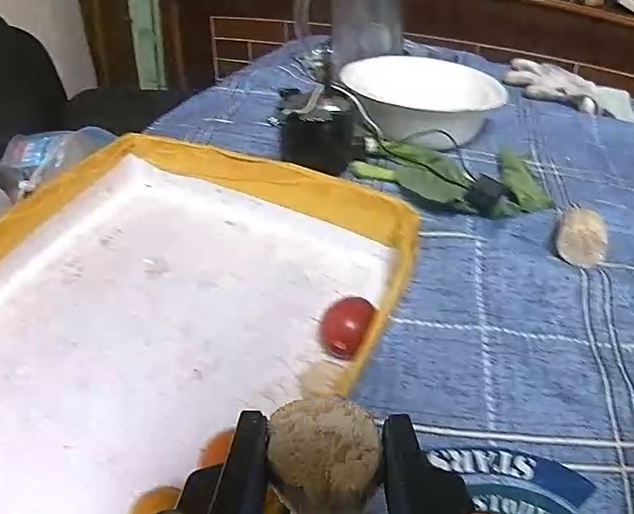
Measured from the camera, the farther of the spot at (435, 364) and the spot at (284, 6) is the spot at (284, 6).
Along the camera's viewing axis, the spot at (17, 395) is 0.226 m out.
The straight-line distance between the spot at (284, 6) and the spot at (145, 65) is 0.576 m.
